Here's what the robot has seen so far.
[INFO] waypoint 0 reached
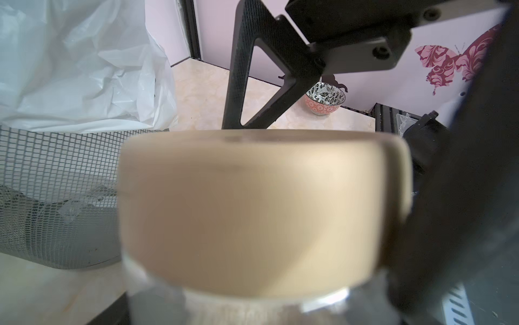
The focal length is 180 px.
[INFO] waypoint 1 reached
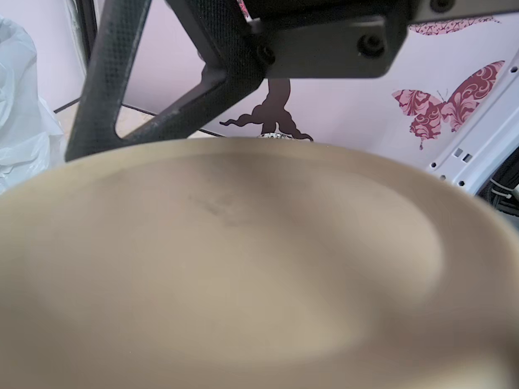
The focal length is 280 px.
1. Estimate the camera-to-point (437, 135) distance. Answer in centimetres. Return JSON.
{"answer_cm": 68.3}
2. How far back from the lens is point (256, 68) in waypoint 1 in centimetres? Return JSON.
{"answer_cm": 11.0}
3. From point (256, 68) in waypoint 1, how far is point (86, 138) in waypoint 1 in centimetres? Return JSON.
{"answer_cm": 6.8}
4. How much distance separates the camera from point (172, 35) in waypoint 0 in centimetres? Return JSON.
{"answer_cm": 68.2}
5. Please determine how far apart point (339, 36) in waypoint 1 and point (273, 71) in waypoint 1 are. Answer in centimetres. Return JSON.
{"answer_cm": 3.0}
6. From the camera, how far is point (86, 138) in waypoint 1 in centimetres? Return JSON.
{"answer_cm": 6.8}
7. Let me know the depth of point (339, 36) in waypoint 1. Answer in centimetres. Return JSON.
{"answer_cm": 8.8}
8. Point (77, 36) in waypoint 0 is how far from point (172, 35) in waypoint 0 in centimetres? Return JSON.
{"answer_cm": 72.0}
